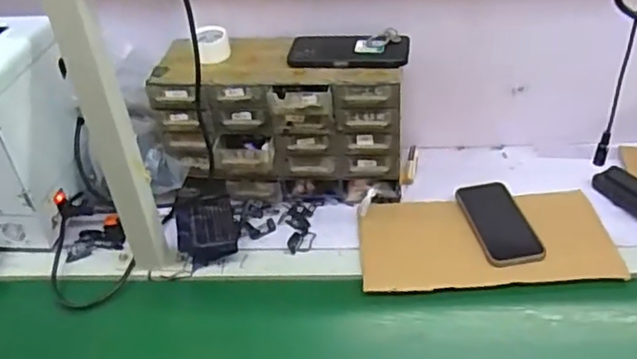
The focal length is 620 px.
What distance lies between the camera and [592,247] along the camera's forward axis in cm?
83.3

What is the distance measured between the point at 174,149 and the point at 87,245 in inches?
7.65

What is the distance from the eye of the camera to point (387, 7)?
3.123 ft

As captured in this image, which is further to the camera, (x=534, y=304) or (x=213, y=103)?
(x=213, y=103)

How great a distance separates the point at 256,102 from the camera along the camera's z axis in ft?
2.75

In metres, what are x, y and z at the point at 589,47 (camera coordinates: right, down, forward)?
(0.398, -0.194, 0.912)

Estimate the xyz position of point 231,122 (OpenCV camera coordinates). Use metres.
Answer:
(-0.124, -0.080, 0.878)

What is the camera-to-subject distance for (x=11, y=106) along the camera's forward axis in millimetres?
806

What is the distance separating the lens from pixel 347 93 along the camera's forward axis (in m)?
0.83

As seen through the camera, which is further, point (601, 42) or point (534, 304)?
point (601, 42)

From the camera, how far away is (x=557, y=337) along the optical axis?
29.38 inches

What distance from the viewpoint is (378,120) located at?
33.19 inches

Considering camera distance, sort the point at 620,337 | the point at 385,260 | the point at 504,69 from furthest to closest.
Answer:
the point at 504,69 > the point at 385,260 > the point at 620,337

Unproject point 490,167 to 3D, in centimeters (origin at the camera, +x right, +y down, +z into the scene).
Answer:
(27.8, -1.9, 100.1)

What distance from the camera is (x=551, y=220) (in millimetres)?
873

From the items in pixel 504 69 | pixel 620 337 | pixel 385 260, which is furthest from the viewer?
pixel 504 69

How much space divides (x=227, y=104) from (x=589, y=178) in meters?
0.56

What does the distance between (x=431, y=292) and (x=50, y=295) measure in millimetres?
510

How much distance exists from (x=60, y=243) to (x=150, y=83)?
27.1 cm

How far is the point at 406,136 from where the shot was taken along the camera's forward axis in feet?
3.53

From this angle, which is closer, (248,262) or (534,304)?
(534,304)

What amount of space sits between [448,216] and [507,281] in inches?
5.27

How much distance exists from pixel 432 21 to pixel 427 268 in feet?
1.27
